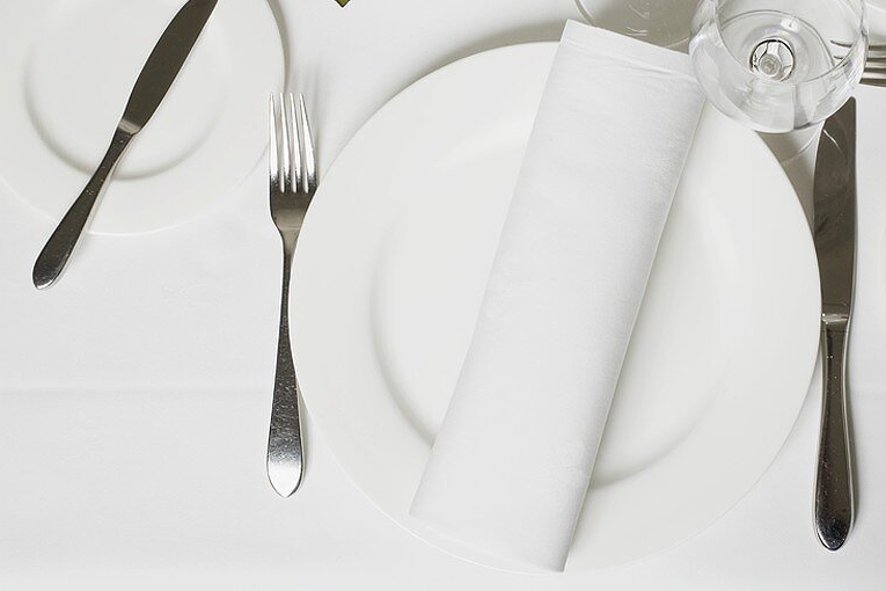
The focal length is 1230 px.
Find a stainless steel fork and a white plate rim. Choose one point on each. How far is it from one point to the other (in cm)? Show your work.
Stainless steel fork: at (288, 224), depth ≈ 63.9 cm
White plate rim: at (631, 552), depth ≈ 59.7 cm
Difference in the image plane ≈ 23.7 cm
Depth difference = 63.9 − 59.7 = 4.2 cm
Straight-line distance = √(difference in the image plane² + depth difference²) = √(23.7² + 4.2²) = 24.1 cm
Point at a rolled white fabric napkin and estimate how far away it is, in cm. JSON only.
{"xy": [559, 300], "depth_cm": 57.9}
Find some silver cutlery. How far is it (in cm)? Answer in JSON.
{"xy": [834, 321], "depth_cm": 63.7}
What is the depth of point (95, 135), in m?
0.641
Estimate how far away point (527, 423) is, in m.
0.572
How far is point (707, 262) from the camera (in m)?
0.634
